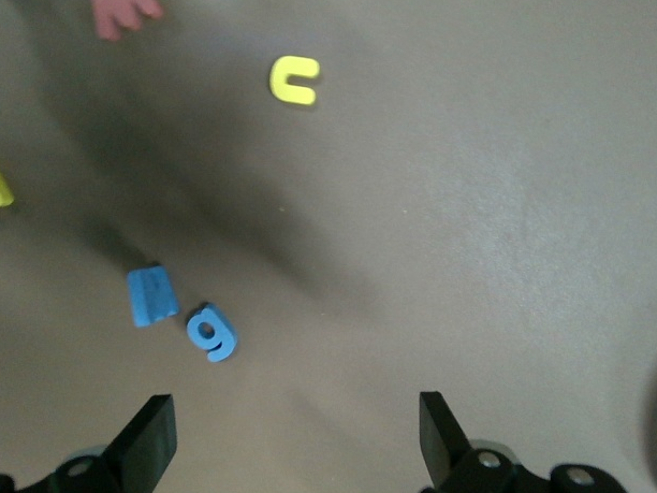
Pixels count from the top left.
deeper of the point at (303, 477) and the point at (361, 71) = the point at (303, 477)
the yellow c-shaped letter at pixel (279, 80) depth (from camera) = 22cm
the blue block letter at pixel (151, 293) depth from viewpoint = 23cm
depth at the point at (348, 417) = 27cm
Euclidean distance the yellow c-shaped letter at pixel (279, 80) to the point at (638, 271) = 23cm
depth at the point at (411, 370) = 26cm
